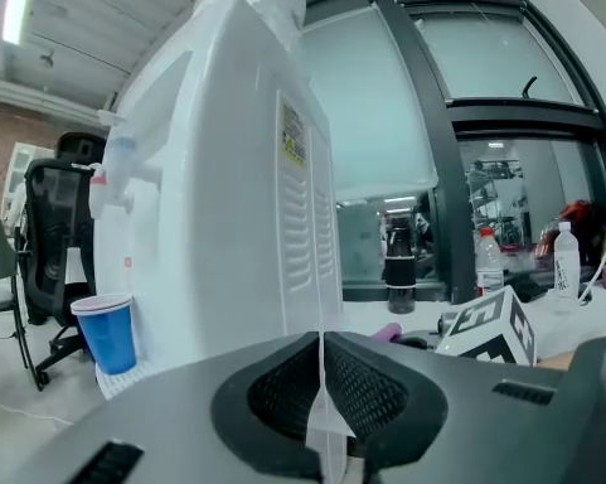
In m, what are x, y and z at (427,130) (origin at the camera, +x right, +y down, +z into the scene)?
(0.430, -0.395, 0.528)

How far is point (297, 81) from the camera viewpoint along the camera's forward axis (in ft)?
0.70

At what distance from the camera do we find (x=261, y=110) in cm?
14.4

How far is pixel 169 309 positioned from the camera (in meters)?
0.10

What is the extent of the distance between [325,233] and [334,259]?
0.05 m

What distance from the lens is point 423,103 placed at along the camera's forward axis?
525 millimetres

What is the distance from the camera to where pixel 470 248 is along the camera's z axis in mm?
457

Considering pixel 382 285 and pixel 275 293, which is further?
pixel 382 285

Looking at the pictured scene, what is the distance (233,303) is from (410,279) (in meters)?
0.50

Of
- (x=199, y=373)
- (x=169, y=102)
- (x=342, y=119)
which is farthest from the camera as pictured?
(x=342, y=119)

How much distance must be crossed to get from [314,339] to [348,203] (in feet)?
2.38

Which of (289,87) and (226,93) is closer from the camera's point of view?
(226,93)

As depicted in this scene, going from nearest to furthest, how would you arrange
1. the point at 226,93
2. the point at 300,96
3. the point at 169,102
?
the point at 226,93 < the point at 169,102 < the point at 300,96

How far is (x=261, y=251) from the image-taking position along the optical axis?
0.471 ft

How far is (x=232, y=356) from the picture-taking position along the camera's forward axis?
0.08 meters

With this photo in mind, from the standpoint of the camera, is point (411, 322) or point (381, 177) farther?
point (381, 177)

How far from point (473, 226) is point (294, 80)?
2.018ft

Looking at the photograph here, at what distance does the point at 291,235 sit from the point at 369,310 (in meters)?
0.49

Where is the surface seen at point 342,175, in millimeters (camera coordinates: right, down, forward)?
(159, -275, 751)

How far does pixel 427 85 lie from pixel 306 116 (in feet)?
2.25

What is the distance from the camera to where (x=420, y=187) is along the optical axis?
0.61 metres

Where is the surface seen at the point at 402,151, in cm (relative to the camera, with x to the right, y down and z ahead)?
(37.8, -35.0, 63.2)

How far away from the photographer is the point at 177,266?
10.0 centimetres
